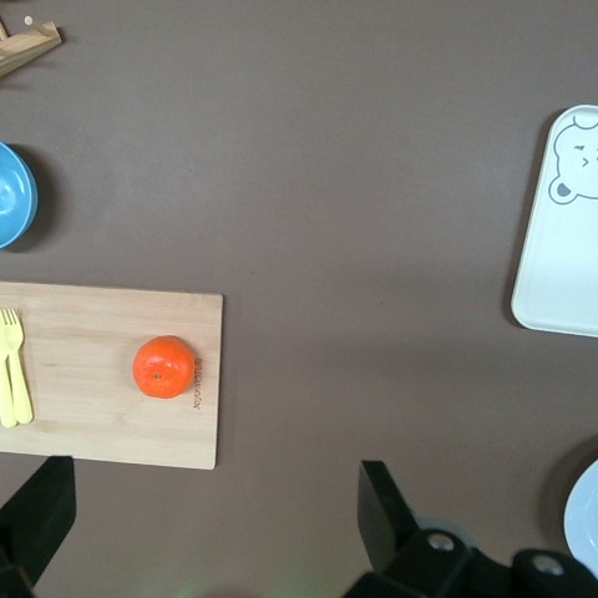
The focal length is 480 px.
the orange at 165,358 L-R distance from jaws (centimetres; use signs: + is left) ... +9
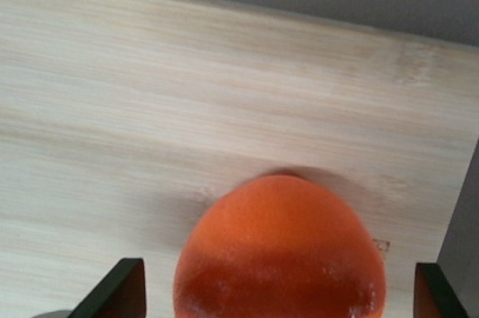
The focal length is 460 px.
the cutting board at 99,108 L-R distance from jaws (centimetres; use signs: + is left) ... +7
